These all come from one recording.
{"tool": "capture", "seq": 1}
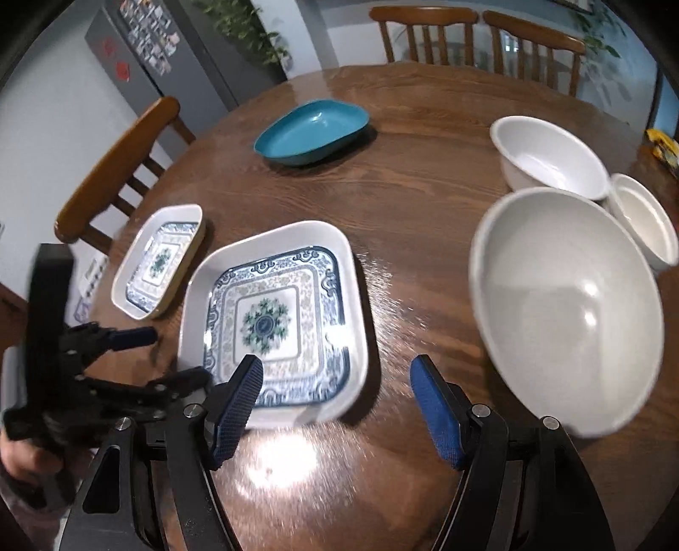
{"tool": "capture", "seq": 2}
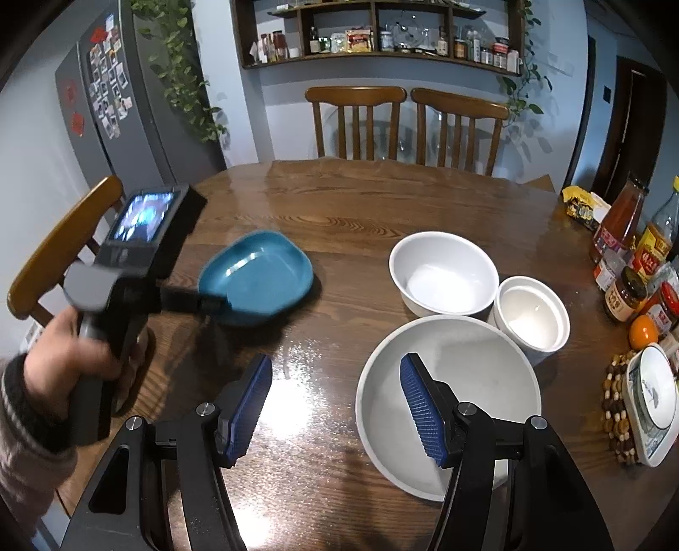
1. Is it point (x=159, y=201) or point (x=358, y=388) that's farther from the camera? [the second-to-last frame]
Point (x=159, y=201)
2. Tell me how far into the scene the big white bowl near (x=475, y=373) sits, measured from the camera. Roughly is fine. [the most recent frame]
7 in
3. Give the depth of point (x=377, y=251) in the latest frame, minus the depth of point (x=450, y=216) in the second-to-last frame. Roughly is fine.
6 in
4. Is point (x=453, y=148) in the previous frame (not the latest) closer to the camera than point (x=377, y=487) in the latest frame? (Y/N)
N
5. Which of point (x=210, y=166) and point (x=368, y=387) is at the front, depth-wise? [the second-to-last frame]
Point (x=368, y=387)
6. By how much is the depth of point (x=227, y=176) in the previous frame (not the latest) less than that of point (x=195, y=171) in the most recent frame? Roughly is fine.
32 in
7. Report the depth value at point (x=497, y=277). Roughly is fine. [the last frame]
9 in
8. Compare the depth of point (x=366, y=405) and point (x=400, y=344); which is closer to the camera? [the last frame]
Point (x=366, y=405)
